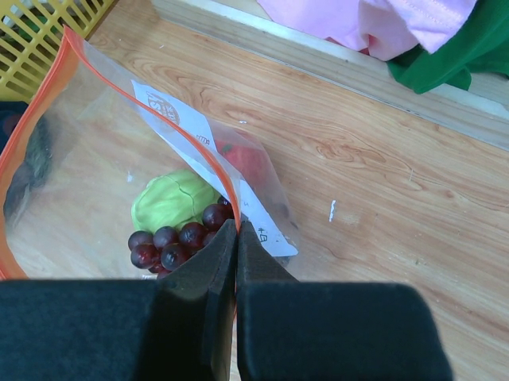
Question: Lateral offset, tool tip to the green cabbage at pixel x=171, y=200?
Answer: Best guess: 6.0 centimetres to the left.

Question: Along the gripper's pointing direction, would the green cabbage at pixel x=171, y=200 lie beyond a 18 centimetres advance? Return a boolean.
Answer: False

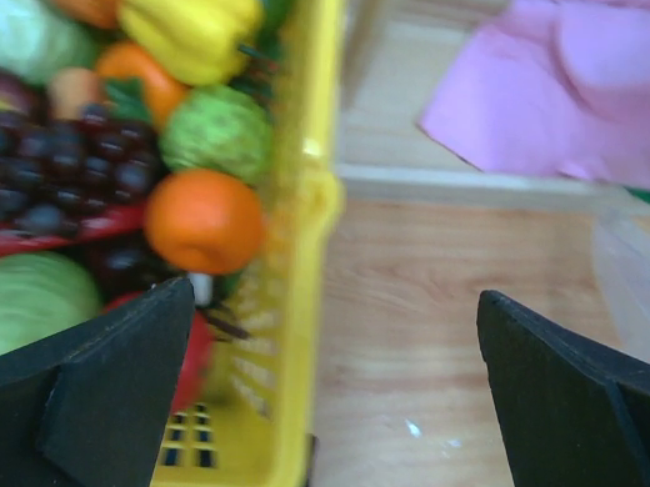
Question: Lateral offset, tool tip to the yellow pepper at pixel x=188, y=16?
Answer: Best guess: 9.8 centimetres to the left.

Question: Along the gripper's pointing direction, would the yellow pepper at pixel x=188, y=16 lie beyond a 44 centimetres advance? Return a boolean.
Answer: False

